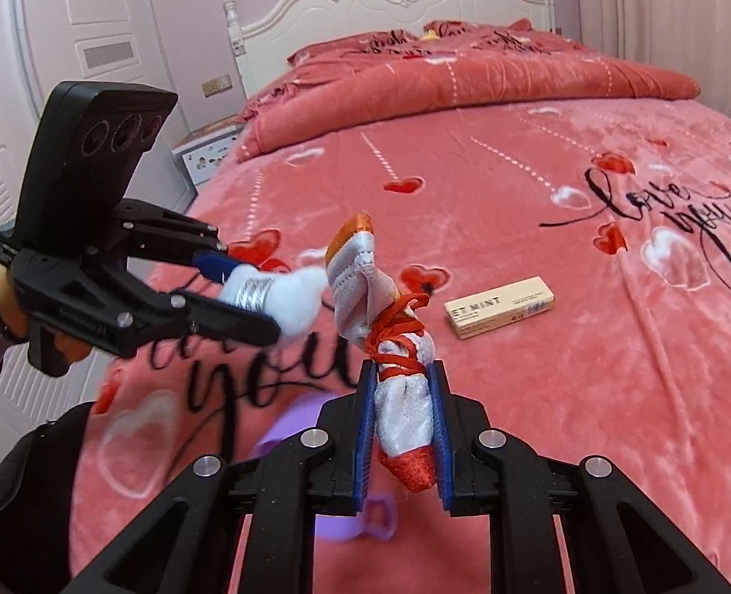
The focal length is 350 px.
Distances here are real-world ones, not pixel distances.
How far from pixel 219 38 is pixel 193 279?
177.4 centimetres

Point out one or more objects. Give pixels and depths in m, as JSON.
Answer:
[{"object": "white headboard", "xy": [391, 6], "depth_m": 1.400}, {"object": "orange cuff", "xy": [391, 344], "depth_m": 0.119}, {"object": "rolled red quilt", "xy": [453, 75], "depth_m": 0.704}, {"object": "purple container", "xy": [339, 528], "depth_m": 0.159}]

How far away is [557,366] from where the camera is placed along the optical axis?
229 millimetres

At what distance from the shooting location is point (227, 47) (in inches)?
56.68

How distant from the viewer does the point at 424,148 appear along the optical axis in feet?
1.93

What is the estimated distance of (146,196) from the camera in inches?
49.74

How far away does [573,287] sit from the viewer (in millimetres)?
281

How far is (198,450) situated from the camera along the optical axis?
238 mm

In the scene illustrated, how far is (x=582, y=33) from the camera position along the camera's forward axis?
1414 mm

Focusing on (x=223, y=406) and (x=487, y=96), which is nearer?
(x=223, y=406)

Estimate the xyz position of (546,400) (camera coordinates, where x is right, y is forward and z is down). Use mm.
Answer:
(124, 211, 73)

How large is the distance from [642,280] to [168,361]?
481 millimetres

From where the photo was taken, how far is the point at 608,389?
202 mm

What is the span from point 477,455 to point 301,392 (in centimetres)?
21.1

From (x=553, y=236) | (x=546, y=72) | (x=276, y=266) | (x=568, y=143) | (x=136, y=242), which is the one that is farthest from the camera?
(x=546, y=72)

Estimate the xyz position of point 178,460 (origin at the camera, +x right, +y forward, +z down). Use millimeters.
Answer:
(-154, 232, 132)

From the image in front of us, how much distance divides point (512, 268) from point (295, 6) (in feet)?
6.16

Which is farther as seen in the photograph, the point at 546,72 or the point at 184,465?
the point at 546,72
